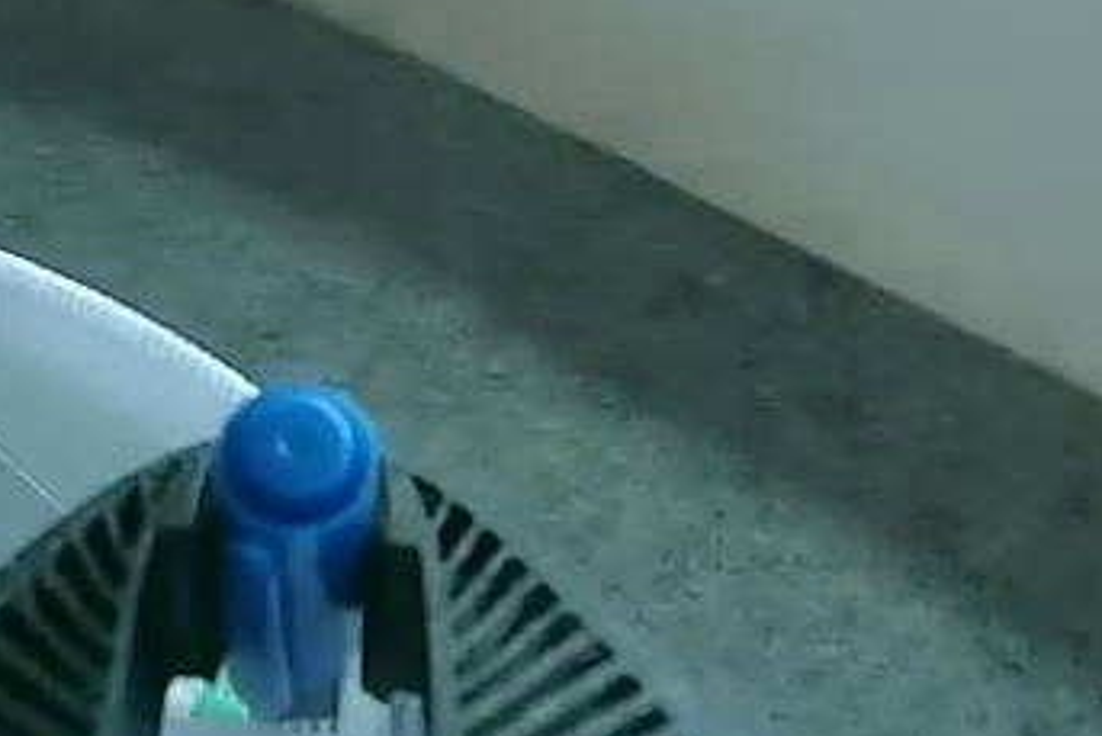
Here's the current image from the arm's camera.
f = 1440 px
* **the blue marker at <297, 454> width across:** 1.2 cm.
